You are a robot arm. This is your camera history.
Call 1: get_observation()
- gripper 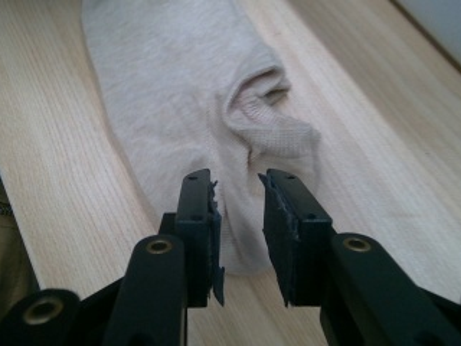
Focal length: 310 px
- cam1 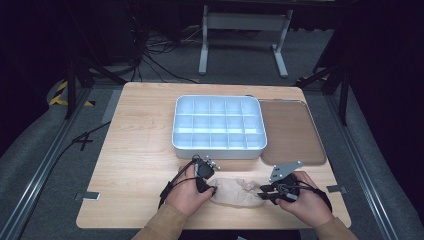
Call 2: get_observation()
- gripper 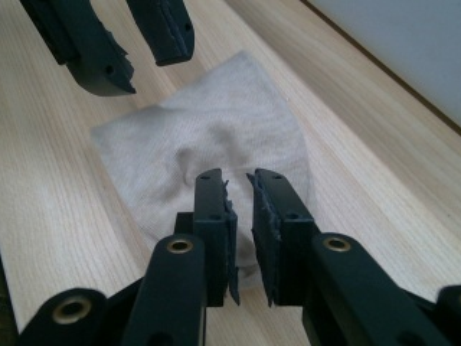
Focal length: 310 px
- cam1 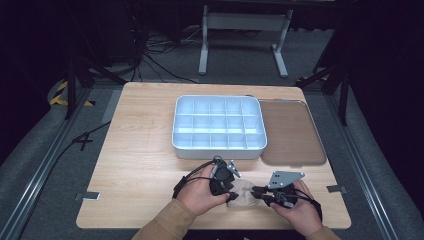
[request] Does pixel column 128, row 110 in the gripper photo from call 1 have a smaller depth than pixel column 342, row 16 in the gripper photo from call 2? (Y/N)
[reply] Y.
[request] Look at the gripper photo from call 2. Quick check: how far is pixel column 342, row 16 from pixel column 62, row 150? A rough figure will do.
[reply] About 18 cm.
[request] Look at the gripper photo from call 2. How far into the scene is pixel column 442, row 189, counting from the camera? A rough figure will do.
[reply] About 15 cm.
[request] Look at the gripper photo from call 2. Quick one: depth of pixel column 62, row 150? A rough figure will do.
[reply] About 16 cm.
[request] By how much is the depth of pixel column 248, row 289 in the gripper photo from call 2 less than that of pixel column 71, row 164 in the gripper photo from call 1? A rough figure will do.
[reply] 2 cm.
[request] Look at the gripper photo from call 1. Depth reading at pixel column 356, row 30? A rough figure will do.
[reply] About 17 cm.
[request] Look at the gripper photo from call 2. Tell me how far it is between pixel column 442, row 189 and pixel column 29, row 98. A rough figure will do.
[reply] About 22 cm.
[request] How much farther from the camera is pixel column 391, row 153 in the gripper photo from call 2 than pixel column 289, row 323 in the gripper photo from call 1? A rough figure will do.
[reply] 3 cm.
